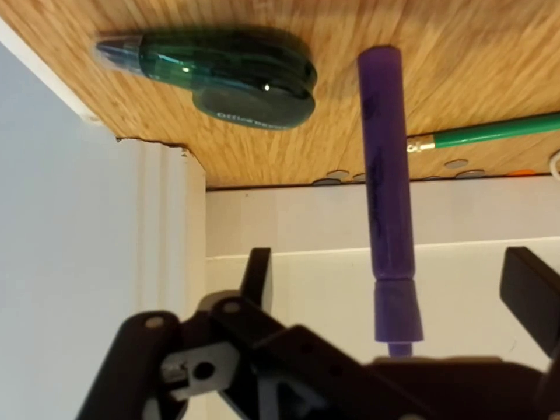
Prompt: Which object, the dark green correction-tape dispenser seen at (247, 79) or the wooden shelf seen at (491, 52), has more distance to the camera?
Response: wooden shelf

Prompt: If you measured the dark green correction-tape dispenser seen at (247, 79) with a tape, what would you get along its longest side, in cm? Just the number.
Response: 7.8

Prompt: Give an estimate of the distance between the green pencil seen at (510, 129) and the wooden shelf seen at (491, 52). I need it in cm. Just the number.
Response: 8.0

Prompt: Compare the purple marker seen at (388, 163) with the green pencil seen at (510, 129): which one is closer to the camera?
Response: purple marker

